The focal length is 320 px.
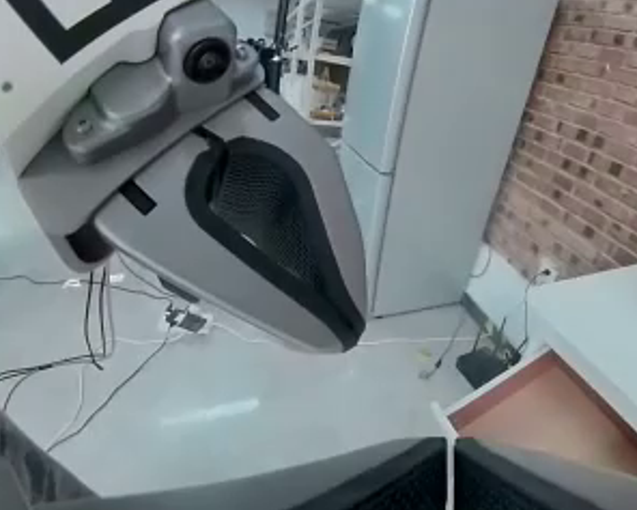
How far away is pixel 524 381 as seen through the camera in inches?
21.09

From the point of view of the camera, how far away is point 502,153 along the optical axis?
113.1cm

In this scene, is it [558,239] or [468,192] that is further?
[468,192]

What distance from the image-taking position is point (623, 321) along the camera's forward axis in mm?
370

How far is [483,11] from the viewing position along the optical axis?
82.9 centimetres

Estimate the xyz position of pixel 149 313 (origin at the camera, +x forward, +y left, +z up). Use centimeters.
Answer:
(150.4, 76.2, -24.2)

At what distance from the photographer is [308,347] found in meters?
0.129

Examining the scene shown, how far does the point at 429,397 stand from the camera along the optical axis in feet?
3.643

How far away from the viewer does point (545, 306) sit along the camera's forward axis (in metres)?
0.415

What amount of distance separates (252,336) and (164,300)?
49.6 cm

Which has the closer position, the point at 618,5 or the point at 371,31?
the point at 618,5

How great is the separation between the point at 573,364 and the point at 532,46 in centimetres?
114.6

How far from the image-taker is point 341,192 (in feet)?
0.501

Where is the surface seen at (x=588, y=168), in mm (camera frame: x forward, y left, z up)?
(827, -872, 320)

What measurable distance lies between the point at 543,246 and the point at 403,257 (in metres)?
0.573

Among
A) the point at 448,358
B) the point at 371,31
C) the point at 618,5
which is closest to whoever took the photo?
the point at 618,5

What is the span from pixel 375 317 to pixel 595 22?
4.883 feet

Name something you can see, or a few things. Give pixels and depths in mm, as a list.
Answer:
- drawer [558, 409]: 482 mm
